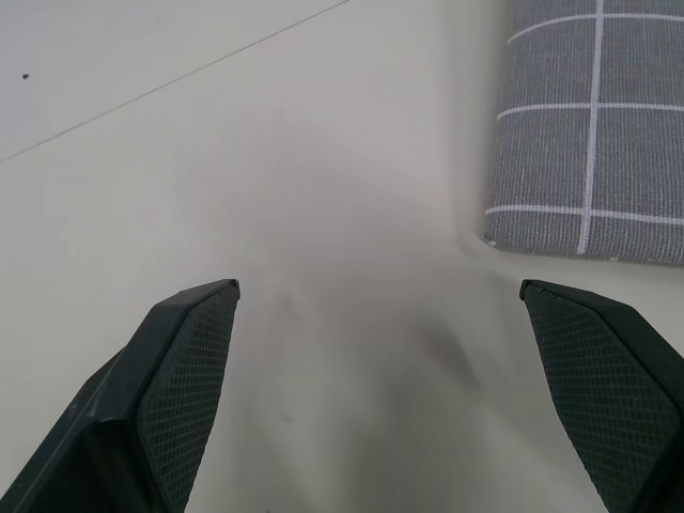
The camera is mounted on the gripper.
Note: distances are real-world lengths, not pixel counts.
**I want to know how far the point at <476, 470> is from the point at <568, 236>.**
About 6.8 cm.

**Does the point at <378, 213> sit beyond the 10 cm mark from the camera?**
Yes.

**Where along the depth axis is the point at <476, 470>, counting from the camera?**
About 9.9 cm.

**Please tell me the depth of the point at <372, 420> as seen from the camera.**
About 11.1 cm.

**What is the distance between the camera and the point at <617, 476>?**
About 6.7 cm.

**Estimate the camera's range to the point at <424, 309>.**
About 12.6 cm.

